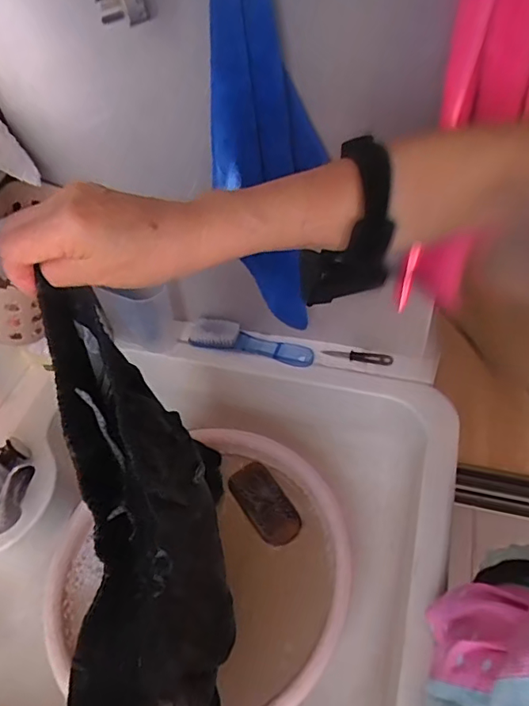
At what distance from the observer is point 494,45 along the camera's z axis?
17.23 inches

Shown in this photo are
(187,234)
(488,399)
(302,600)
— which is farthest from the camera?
(488,399)

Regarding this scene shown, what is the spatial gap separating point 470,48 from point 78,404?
0.555 meters

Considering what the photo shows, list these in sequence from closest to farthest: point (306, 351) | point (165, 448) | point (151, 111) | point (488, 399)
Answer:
point (165, 448)
point (151, 111)
point (306, 351)
point (488, 399)

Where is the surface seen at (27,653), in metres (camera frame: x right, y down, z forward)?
(-0.302, 0.383, 0.691)

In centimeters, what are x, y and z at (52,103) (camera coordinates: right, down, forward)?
(-24.5, -28.9, 61.7)

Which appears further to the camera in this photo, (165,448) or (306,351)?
(306,351)

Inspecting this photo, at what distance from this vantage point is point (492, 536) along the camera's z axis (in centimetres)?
134.3

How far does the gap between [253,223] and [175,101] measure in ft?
1.073

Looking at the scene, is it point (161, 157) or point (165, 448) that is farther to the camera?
point (161, 157)

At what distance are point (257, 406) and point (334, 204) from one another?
54.1 cm

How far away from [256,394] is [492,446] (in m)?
1.063

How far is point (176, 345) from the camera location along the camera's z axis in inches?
31.75

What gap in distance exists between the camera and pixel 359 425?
79.2 cm

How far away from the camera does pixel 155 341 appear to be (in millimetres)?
799

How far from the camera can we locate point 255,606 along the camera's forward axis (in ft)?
2.100

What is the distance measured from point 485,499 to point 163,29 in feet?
4.371

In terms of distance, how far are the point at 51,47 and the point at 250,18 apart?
25.1cm

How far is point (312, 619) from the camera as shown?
0.629 metres

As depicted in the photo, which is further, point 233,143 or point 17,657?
point 17,657

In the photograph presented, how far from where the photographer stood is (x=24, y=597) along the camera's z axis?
0.686 m

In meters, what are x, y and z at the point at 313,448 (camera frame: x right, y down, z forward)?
(0.079, 0.153, 0.840)

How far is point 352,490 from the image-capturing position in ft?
2.663
